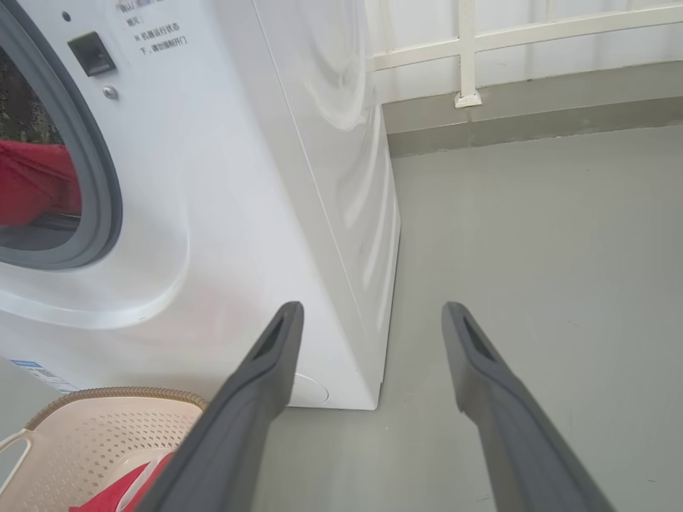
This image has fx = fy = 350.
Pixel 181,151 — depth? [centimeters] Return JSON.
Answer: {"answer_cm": 22.1}
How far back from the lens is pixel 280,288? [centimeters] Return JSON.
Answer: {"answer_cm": 29.5}
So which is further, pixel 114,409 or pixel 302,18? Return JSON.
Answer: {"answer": "pixel 114,409"}
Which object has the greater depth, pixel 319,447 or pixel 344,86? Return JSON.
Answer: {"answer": "pixel 319,447"}
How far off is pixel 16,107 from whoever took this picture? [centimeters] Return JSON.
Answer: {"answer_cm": 47.1}
